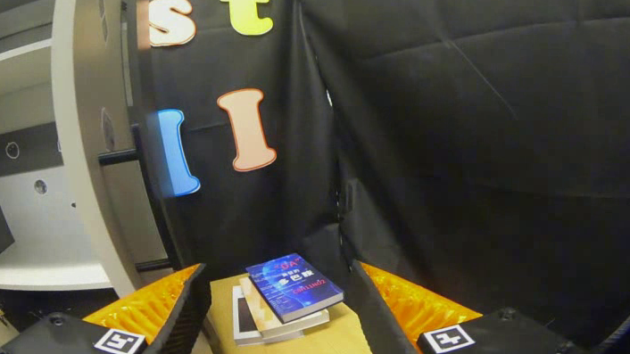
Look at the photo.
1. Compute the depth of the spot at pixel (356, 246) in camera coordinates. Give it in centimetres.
The spot at pixel (356, 246) sits about 107.7 cm away.
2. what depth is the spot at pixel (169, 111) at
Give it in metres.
I'd estimate 0.777 m.
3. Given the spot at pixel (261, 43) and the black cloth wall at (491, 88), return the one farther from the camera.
Probably the spot at pixel (261, 43).
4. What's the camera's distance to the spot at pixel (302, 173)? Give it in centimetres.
It's roughly 109.8 cm from the lens.
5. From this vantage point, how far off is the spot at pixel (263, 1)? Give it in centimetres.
Maybe 93.0 cm.
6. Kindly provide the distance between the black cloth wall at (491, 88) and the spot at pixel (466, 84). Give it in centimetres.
approx 6.6 cm
